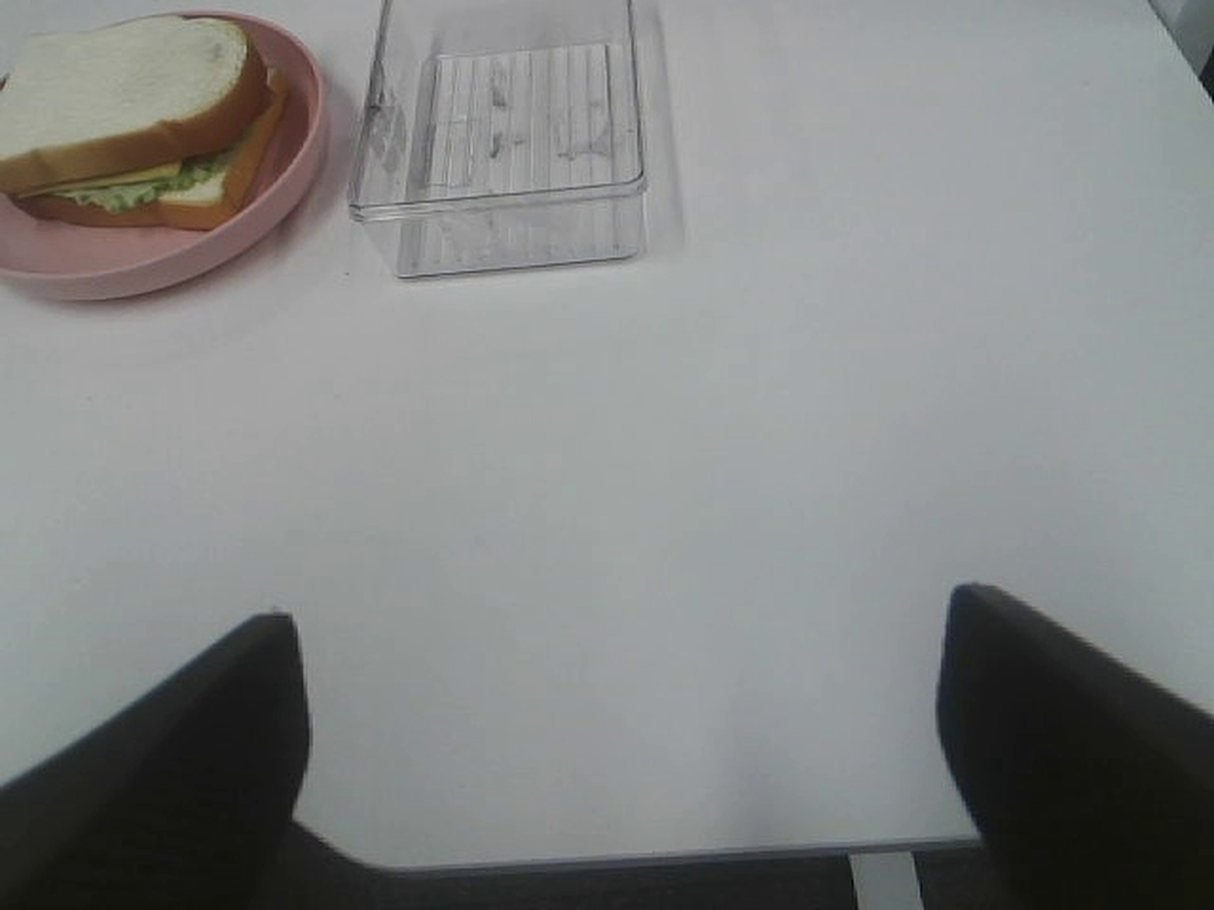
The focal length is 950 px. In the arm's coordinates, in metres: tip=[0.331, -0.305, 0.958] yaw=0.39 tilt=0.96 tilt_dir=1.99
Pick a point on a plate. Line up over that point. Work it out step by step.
Plate: pixel (57, 260)
Where the gripper would land: (616, 903)
Offset right in the image ≈ -0.266 m
Offset up in the image ≈ 0.287 m
Image right, in the arm's axes = (cos(yaw), sin(yaw)) = (cos(0.39), sin(0.39)) = (0.925, 0.380)
Image up, in the arm's axes = (-sin(yaw), cos(yaw)) = (-0.380, 0.925)
Move = offset right × image right + offset up × image up = -0.266 × (0.925, 0.380) + 0.287 × (-0.380, 0.925) = (-0.355, 0.164) m
Goal = tip + move = (0.331, -0.305) + (-0.355, 0.164) = (-0.024, -0.141) m
Distance to move = √((-0.355)² + 0.164²) = 0.391 m
Lined up to begin with (within 0.02 m)? 0.391 ≥ 0.02, so no
